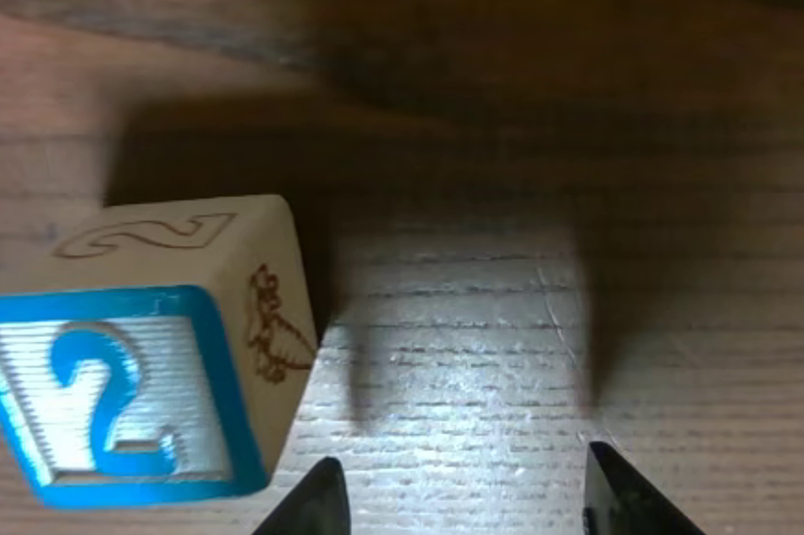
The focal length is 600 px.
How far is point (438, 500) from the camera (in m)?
0.113
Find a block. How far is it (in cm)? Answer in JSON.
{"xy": [138, 352], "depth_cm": 6.5}
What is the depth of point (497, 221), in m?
0.089
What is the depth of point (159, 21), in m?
0.078
